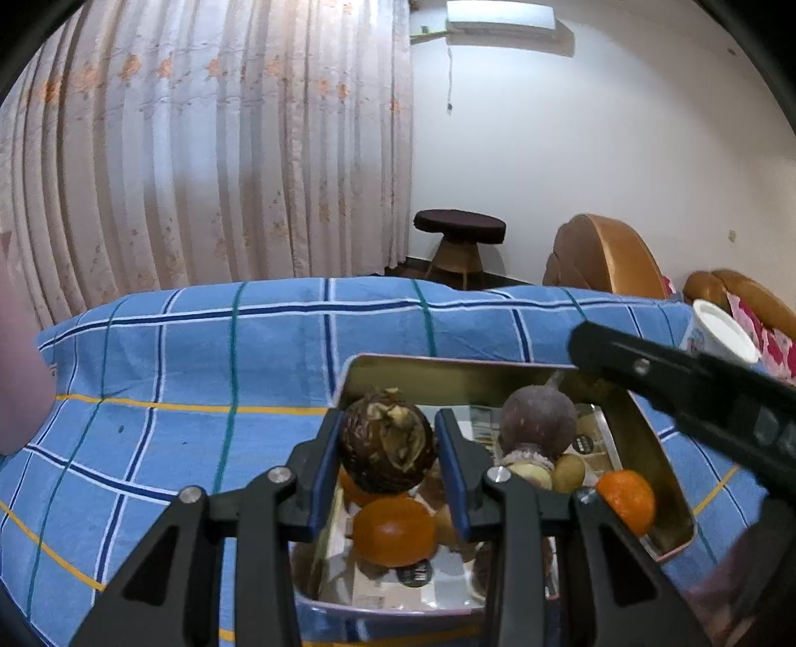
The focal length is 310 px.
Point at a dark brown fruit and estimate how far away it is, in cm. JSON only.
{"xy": [388, 446], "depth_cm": 9.7}
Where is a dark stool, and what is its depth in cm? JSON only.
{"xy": [462, 230], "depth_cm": 171.3}
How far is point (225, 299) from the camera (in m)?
0.235
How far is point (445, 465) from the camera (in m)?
0.095
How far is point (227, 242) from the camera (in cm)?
100.6
